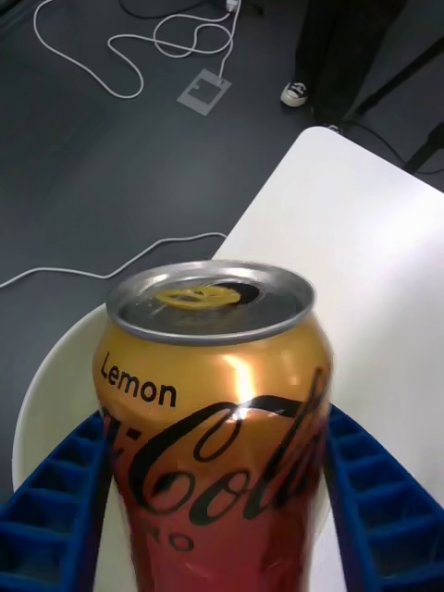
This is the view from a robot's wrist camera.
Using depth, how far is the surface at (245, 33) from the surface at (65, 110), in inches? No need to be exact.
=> My estimate is 39 in.
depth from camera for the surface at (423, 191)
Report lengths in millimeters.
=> It's 626 mm away.
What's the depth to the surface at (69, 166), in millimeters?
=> 1451 mm from the camera.
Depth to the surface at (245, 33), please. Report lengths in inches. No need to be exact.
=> The depth is 72 in.
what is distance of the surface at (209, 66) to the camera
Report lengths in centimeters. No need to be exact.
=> I'd say 172 cm.
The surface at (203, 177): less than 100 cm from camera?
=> no
